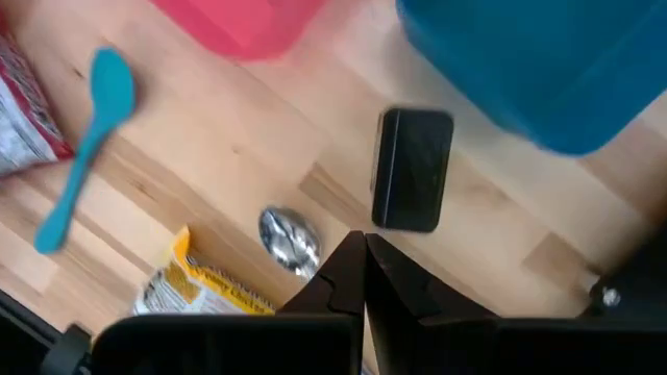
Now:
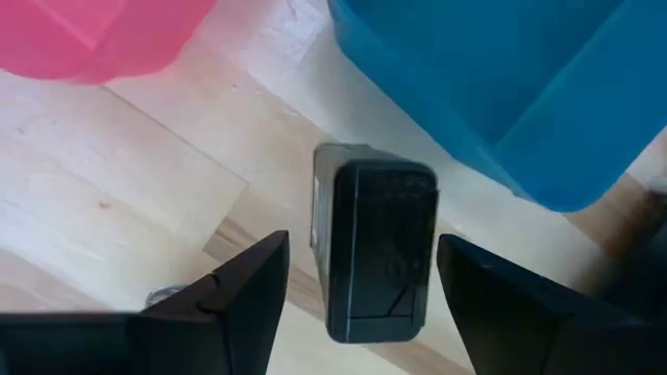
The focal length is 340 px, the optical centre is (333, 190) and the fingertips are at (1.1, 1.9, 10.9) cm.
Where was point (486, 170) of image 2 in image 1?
[516, 130]
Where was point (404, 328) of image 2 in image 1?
[424, 221]
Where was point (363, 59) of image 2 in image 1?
[421, 45]
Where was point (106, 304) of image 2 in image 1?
[233, 220]
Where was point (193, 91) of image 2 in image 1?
[299, 70]
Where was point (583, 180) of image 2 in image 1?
[592, 131]
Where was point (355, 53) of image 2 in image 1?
[418, 41]
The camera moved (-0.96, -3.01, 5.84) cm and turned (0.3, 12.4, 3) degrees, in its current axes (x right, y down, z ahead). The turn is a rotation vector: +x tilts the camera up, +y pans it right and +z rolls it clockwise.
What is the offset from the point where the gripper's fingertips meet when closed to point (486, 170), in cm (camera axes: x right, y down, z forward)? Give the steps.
Match in image 1: (516, 130)
Lens distortion: small
Without the rotation = (516, 130) rotated by (-0.3, -12.4, -3) degrees = (427, 130)
Disparity in x = 427 - 486 = -59 px
Pixels from centre = 427 - 333 = 94 px
Depth = (focal length · move right - pixels from centre · move ahead) / disparity = (340 · (-0.96) - 94 · 5.84) / (-59) = (-326.4 - 548.96) / (-59) = -875.36 / (-59) = 14.8 cm
Right of the camera = (x - centre x) · depth / focal length = (486 - 333) · 14.8 / 340 = 6.7 cm
Down from the camera = (y - centre y) · depth / focal length = (170 - 190) · 14.8 / 340 = -0.9 cm
Offset = (right, down, depth) - fingertips = (6.7, -0.9, 14.8) - (1.1, 1.9, 10.9) = (5.6, -2.8, 3.9) cm
Between the fingers? no
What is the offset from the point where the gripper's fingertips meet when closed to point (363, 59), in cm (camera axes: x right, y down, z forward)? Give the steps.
Match in image 1: (421, 45)
Lens distortion: small
Without the rotation = (421, 45) rotated by (-0.3, -12.4, -3) degrees = (338, 49)
Disparity in x = 338 - 363 = -25 px
Pixels from centre = 338 - 333 = 5 px
Depth = (focal length · move right - pixels from centre · move ahead) / disparity = (340 · (-0.96) - 5 · 5.84) / (-25) = (-326.4 - 29.2) / (-25) = -355.6 / (-25) = 14.2 cm
Right of the camera = (x - centre x) · depth / focal length = (363 - 333) · 14.2 / 340 = 1.3 cm
Down from the camera = (y - centre y) · depth / focal length = (59 - 190) · 14.2 / 340 = -5.5 cm
Offset = (right, down, depth) - fingertips = (1.3, -5.5, 14.2) - (1.1, 1.9, 10.9) = (0.2, -7.4, 3.3) cm
Between the fingers? no
